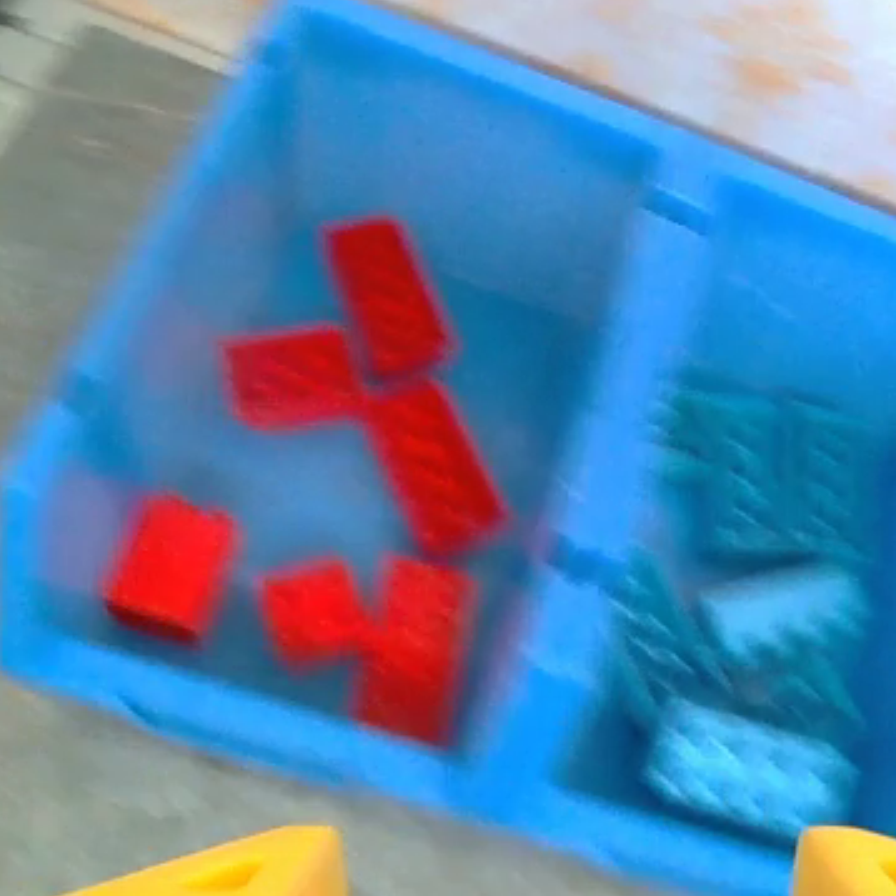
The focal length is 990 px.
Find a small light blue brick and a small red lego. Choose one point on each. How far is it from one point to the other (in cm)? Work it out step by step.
Small light blue brick: pixel (749, 774), depth ≈ 33.7 cm
Small red lego: pixel (163, 586), depth ≈ 32.2 cm
Offset in the image plane ≈ 20.6 cm
Depth offset = 33.7 - 32.2 = 1.5 cm
Straight-line distance = √(offset in the image plane² + depth offset²) = √(20.6² + 1.5²) = 20.7 cm
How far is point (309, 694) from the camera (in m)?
0.350
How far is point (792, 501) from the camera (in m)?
0.409
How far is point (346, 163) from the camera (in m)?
0.385
